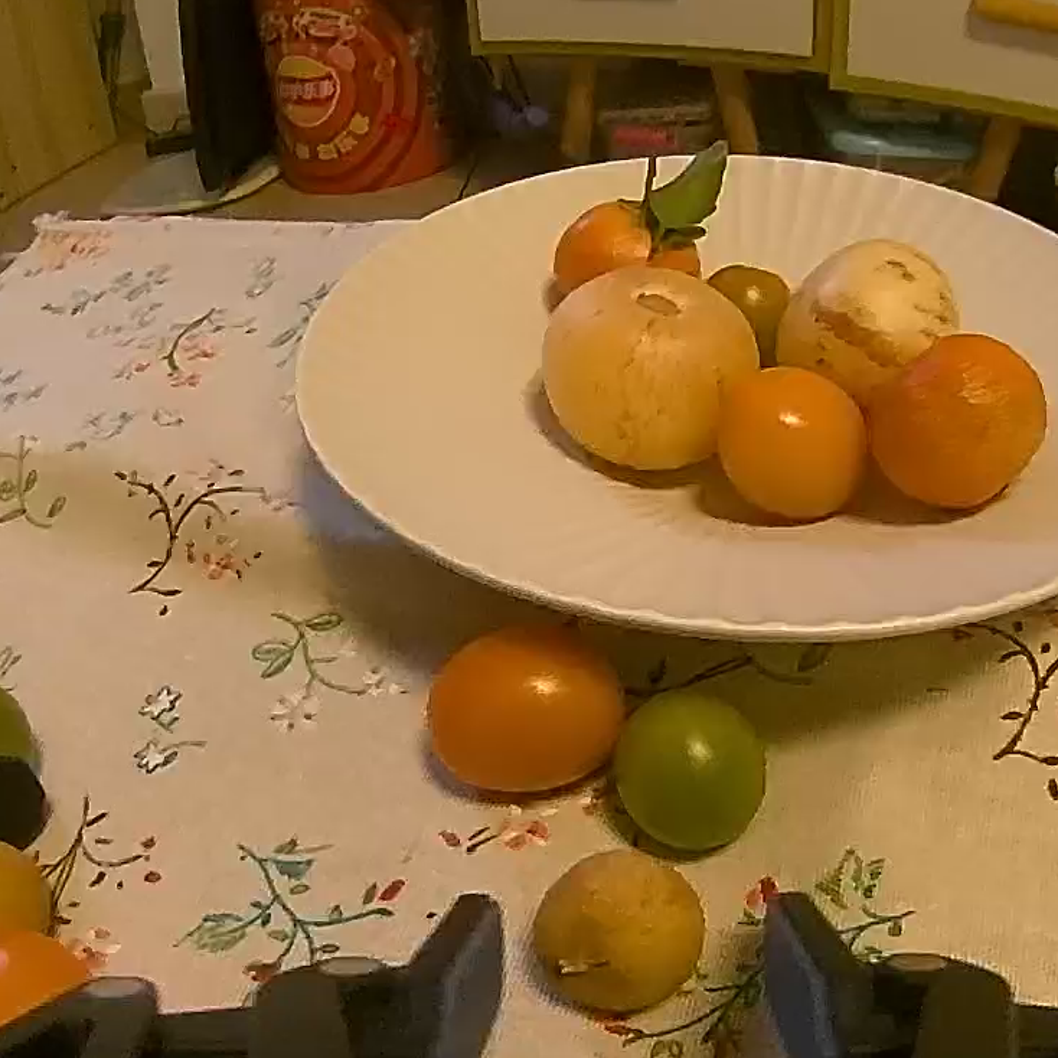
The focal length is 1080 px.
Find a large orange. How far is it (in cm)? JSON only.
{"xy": [965, 417], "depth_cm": 20.1}
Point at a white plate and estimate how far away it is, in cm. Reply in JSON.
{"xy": [420, 378], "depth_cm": 24.9}
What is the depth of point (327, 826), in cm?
19.6
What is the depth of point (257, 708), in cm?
21.7
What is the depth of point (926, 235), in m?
0.288
